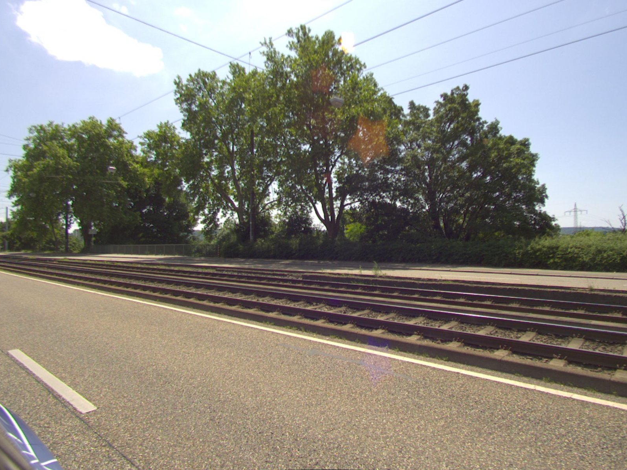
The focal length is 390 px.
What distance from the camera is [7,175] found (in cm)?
6184

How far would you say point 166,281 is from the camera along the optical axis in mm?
18209

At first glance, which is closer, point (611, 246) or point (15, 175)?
point (611, 246)

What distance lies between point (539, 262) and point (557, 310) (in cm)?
1178

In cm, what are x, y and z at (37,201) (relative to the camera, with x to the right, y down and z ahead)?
(-4005, -475, 5820)

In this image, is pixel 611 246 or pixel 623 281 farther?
pixel 611 246

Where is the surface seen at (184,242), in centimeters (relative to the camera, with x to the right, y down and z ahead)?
(-2334, 125, 7193)

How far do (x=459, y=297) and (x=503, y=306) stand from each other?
5.05ft

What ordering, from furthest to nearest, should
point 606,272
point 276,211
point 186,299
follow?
1. point 276,211
2. point 606,272
3. point 186,299

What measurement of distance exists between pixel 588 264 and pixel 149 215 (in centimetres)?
6553

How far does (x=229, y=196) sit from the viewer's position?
147 ft

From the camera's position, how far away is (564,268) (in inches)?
721

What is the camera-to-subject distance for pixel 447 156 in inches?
955

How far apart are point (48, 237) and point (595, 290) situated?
89147mm

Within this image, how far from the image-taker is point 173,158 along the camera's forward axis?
34.8 metres

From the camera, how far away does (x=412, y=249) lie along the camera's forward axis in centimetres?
2456

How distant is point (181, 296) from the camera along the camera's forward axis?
13136 millimetres

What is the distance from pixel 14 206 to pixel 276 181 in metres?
67.2

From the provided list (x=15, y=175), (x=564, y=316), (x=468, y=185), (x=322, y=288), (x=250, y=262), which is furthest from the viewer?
(x=15, y=175)

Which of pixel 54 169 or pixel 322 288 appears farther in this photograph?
pixel 54 169

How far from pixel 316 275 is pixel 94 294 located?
898cm

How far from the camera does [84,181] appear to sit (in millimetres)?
56805

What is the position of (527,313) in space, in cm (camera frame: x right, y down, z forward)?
(505, 181, 904)
